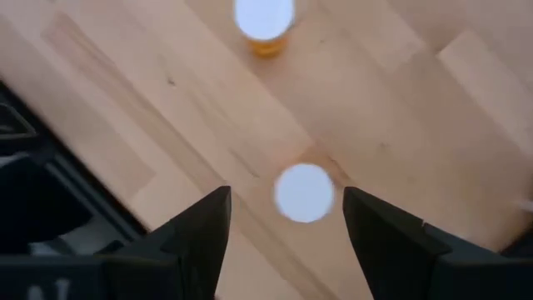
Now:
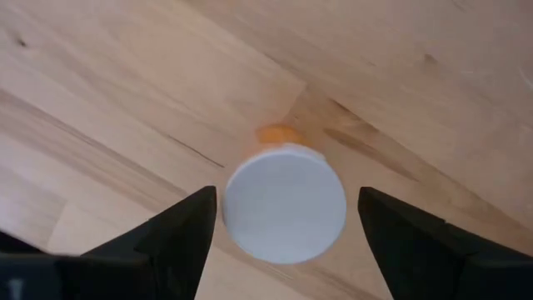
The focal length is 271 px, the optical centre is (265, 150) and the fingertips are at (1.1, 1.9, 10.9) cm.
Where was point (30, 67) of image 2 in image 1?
[170, 95]
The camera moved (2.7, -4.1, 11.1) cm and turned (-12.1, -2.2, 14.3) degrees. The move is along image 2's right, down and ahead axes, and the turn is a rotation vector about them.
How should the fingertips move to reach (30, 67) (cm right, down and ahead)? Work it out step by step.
In image 1: (170, 95)
Lens distortion: small
Corrected for the turn = (170, 95) rotated by (12.1, 2.2, -14.3) degrees = (158, 60)
Parallax in x = 158 - 30 = 128 px
Pixels from centre = 158 - 265 = -107 px
Depth = (focal length * move right - pixels from centre * move ahead) / parallax = (271 * 2.7 - (-107) * 11.1) / 128 = (731.7 - (-1187.7)) / 128 = 1919.4 / 128 = 15.0 cm
Right of the camera: about -13.2 cm
Down from the camera: about -4.7 cm
Offset = (right, down, depth) - fingertips = (-13.2, -4.7, 15.0) - (1.1, 1.9, 10.9) = (-14.3, -6.6, 4.1) cm
If I closed now, would that point be between the fingertips? no
